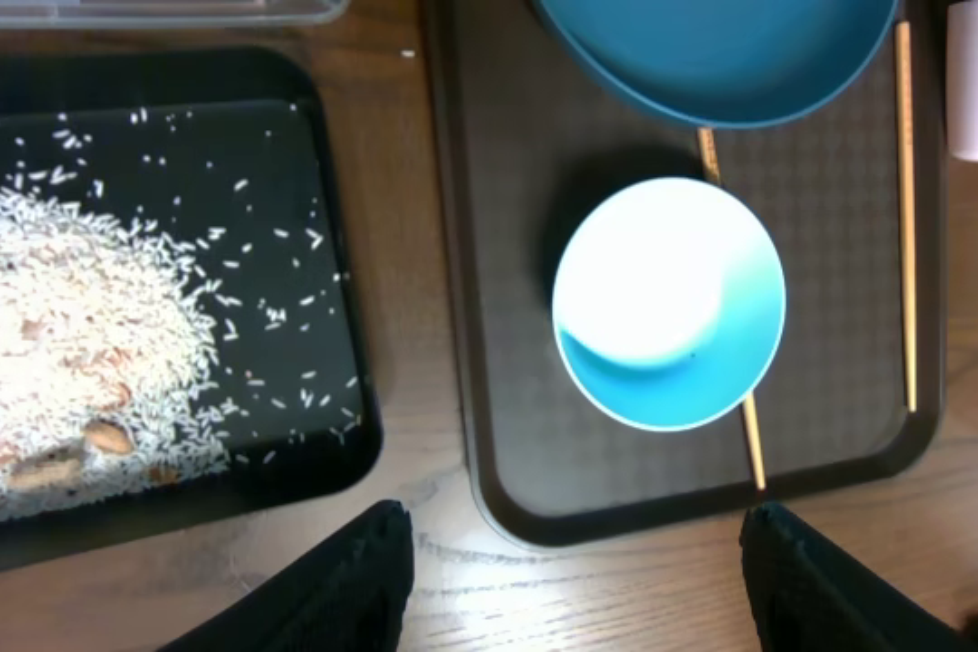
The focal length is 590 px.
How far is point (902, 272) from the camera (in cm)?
37.1
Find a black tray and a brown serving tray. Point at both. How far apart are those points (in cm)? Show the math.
Black tray: pixel (285, 455), depth ≈ 28.2 cm
Brown serving tray: pixel (835, 426), depth ≈ 36.8 cm
Gap across the image ≈ 30.3 cm
Depth gap = 36.8 − 28.2 = 8.6 cm
Distance = √(gap across the image² + depth gap²) = √(30.3² + 8.6²) = 31.5 cm
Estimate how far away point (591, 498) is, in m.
0.327
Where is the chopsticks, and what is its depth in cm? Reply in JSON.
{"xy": [906, 218], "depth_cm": 36.7}
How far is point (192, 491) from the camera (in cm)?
26.8
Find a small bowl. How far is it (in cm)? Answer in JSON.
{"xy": [667, 301], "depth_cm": 32.5}
